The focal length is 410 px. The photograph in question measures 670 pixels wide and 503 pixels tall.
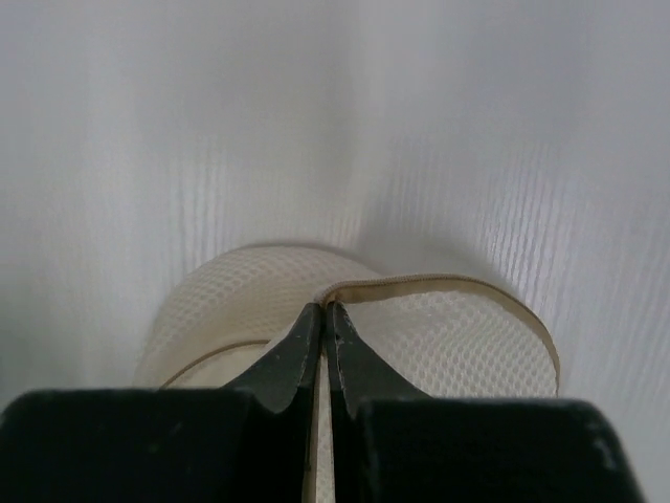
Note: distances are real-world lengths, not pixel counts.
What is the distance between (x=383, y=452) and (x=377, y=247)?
0.600ft

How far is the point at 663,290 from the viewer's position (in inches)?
7.54

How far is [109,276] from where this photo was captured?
24.7cm

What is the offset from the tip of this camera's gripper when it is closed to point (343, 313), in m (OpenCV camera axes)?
(0.007, -0.002, -0.020)

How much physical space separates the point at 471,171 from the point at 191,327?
0.550 feet

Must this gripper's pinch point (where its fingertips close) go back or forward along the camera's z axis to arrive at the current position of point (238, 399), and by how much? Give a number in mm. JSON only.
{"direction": "back", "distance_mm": 115}

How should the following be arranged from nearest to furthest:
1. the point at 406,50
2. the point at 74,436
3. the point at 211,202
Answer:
the point at 74,436 → the point at 406,50 → the point at 211,202

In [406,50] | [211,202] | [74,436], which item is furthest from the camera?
[211,202]

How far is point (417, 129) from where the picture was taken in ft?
0.647

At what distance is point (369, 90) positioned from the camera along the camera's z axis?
0.197 m

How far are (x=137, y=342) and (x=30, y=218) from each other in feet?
0.328

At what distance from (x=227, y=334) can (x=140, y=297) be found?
2.69 inches

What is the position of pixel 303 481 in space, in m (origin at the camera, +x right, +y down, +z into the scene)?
(-0.005, 0.036, 0.065)

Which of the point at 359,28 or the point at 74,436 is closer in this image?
the point at 74,436

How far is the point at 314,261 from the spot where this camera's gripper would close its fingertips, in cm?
6.7

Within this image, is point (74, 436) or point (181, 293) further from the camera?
point (181, 293)

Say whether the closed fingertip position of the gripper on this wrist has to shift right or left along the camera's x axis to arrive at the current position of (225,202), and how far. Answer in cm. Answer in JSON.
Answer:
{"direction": "left", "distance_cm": 5.6}

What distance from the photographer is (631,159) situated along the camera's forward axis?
7.19 inches

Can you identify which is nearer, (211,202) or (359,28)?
(359,28)

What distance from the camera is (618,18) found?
0.173 metres

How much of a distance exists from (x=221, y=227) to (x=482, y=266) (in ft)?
0.458

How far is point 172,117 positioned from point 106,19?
0.061 metres

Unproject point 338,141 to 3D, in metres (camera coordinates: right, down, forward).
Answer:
(0.002, -0.056, 0.205)

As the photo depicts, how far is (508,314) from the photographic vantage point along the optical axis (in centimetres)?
20.2

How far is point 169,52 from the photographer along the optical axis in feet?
0.694

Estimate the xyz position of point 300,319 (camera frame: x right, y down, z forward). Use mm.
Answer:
(-10, 19, 125)

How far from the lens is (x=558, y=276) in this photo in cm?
19.9
